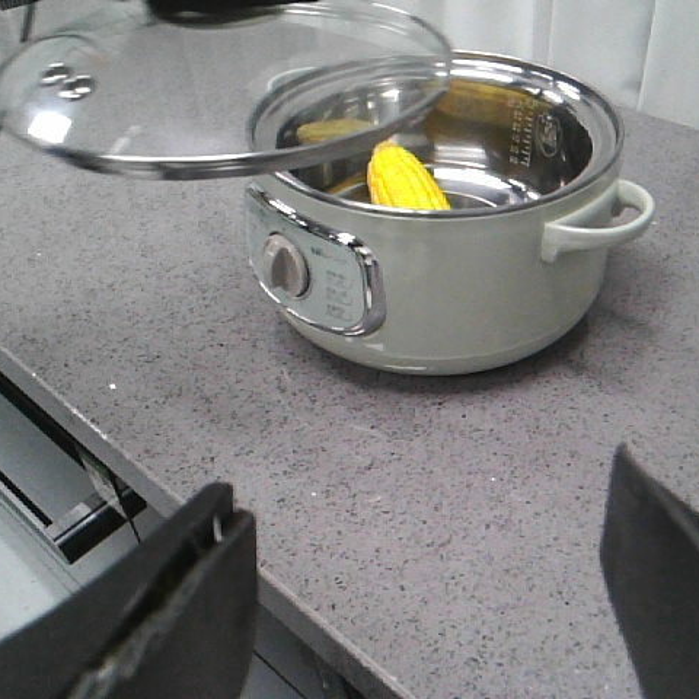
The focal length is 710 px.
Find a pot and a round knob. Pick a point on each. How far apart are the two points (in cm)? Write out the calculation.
Pot: at (465, 290), depth ≈ 40.3 cm
Round knob: at (284, 262), depth ≈ 41.8 cm
Difference across the image ≈ 10.6 cm
Depth difference = 41.8 - 40.3 = 1.5 cm
Total distance = √(difference across the image² + depth difference²) = √(10.6² + 1.5²) = 10.7 cm
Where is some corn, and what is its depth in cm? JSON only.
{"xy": [401, 182], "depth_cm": 48.4}
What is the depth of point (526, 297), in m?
0.42
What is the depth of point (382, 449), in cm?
42.7
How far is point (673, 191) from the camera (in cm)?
65.8
